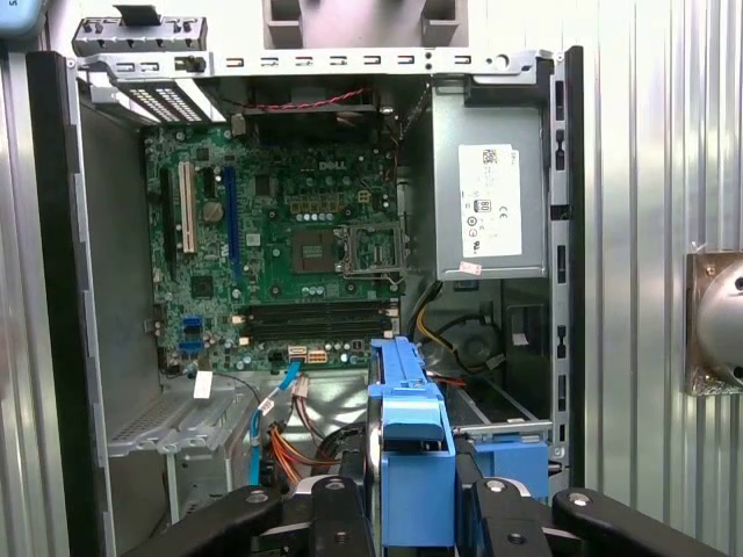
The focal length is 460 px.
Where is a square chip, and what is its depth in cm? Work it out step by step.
Location: (314, 246)
Edges: (291, 251), (336, 251)
Span in pixels = 336 − 291 = 45 px
True span ≈ 4.3 cm
Distance from the camera = focal length × true span / span in pixels = 460 × 4.3 / 45 = 44.0 cm
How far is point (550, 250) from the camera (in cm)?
31.8
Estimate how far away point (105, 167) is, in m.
0.367
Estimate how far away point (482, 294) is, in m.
0.479
